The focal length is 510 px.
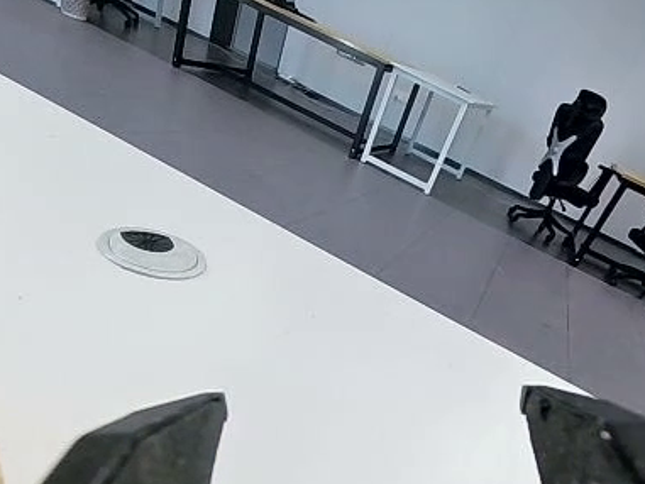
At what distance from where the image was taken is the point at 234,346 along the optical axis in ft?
0.919

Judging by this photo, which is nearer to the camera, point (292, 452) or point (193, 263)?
point (292, 452)

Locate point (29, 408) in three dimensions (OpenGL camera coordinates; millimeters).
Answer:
(-113, -66, -209)

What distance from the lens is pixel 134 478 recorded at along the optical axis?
2.67 inches

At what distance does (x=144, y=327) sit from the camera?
27.4 cm

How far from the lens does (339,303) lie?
35.3 cm

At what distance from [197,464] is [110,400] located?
156mm

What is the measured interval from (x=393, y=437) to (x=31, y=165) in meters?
0.315

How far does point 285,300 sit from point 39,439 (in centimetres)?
16.6

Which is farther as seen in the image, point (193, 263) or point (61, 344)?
point (193, 263)

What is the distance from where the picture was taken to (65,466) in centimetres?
6.7

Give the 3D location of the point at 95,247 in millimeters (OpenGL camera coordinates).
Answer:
(-132, -6, -331)

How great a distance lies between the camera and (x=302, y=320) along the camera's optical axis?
1.056ft

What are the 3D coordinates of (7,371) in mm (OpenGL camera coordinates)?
(-128, -54, -224)

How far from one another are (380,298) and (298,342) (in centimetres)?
10.1

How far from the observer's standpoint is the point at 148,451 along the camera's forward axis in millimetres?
71

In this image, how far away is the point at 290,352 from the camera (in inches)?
11.29

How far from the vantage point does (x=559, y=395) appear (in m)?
0.082

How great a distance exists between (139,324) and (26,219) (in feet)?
0.365

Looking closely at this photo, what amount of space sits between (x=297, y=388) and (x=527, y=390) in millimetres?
181
